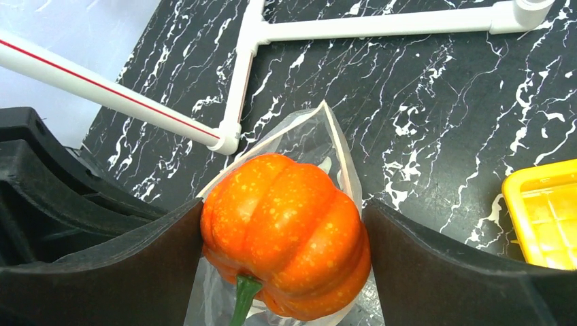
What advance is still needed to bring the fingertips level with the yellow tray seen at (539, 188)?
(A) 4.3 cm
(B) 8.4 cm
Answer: (B) 8.4 cm
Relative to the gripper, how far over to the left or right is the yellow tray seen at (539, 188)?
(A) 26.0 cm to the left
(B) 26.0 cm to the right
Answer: (B) 26.0 cm to the right
